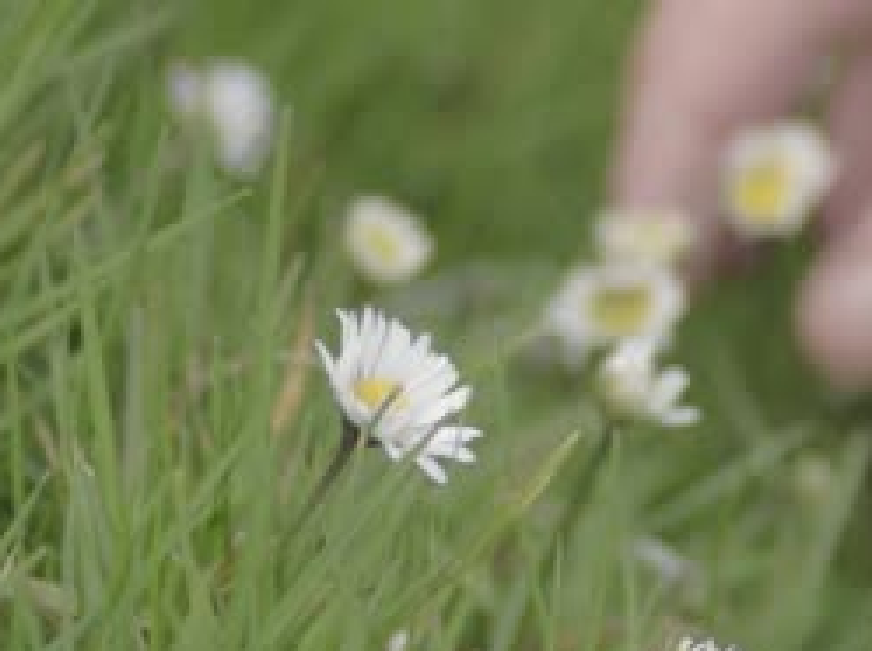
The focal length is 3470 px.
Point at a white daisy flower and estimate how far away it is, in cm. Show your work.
Location: (400, 393)
Opposite edges: (337, 313), (460, 460)
Apparent size = sqrt((460 - 337)^2 + (460 - 313)^2) = 192 px
Physical size: about 2.1 cm
Distance = focal length * physical size / apparent size = 3470 * 2.1 / 192 = 38.0 cm
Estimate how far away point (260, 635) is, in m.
0.364
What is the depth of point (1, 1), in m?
0.420
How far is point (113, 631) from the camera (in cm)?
35.9
